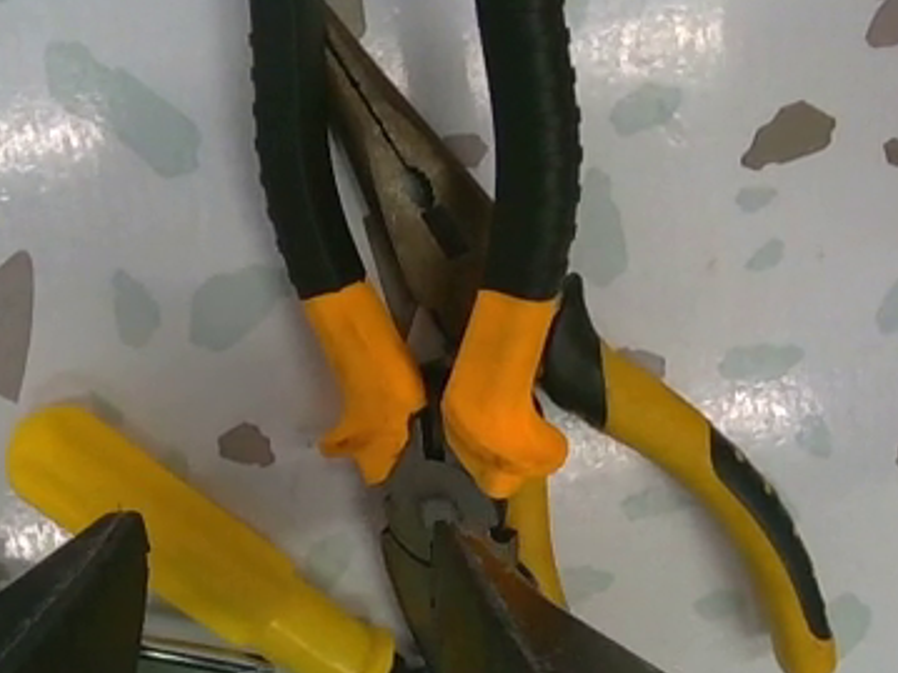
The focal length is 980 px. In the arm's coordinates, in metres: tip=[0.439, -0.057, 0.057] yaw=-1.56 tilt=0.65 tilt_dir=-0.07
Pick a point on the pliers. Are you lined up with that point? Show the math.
Pliers: at (456, 444)
Going straight down, the gripper lands at: (281, 460)
Gap right in the image ≈ 0.029 m
Gap up in the image ≈ 0.009 m
Image right, in the arm's axes = (cos(yaw), sin(yaw)) = (cos(-1.56), sin(-1.56)) = (0.011, -1.000)
Image up, in the arm's axes = (-sin(yaw), cos(yaw)) = (1.000, 0.011)
Move = gap right × image right + gap up × image up = 0.029 × (0.011, -1.000) + 0.009 × (1.000, 0.011) = (0.009, -0.029) m
New position = tip + move = (0.439, -0.057) + (0.009, -0.029) = (0.448, -0.086) m
Distance to move = √(0.009² + (-0.029)²) = 0.030 m
Lined up (within 0.02 m)? 0.030 ≥ 0.02, so no
